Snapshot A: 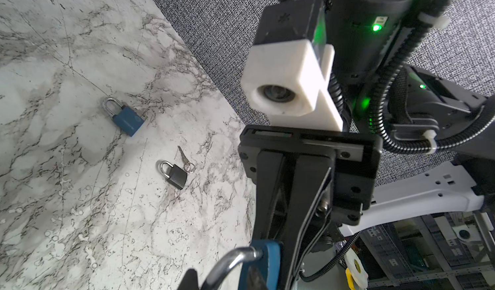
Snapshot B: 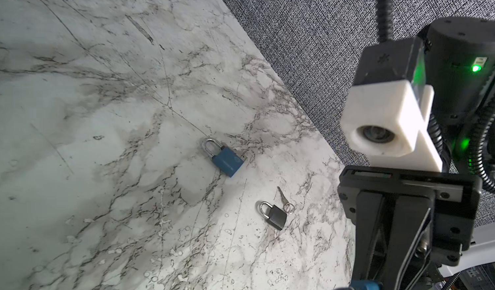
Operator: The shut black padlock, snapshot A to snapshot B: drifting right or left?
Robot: right
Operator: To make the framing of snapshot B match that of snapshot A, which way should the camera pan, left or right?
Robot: right
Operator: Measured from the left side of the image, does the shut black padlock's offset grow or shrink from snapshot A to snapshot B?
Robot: grow
